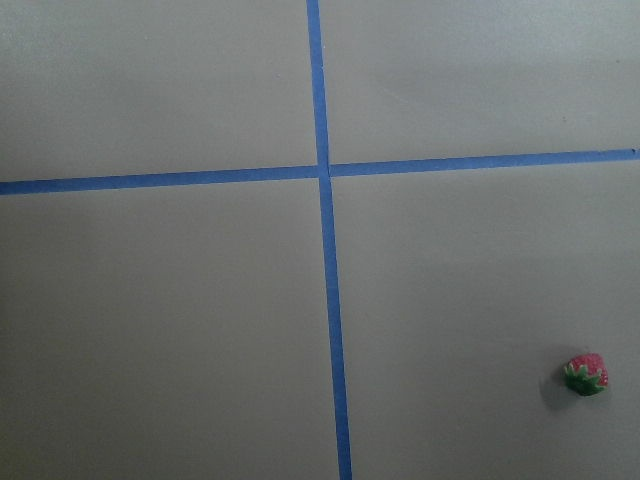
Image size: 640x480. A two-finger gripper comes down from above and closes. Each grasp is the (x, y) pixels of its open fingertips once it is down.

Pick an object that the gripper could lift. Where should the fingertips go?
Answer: [[546, 347], [606, 393]]

